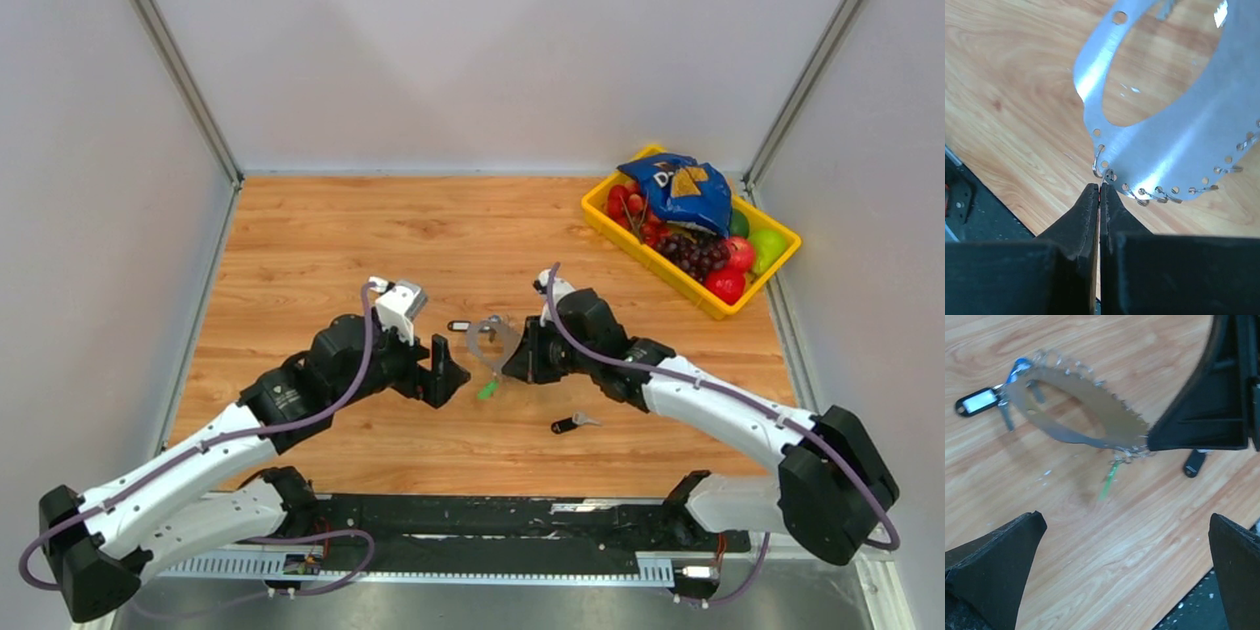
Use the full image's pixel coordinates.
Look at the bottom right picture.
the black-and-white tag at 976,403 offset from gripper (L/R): 6.2 in to the left
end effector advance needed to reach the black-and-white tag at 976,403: 7.2 in
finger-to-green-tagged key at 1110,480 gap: 8.0 in
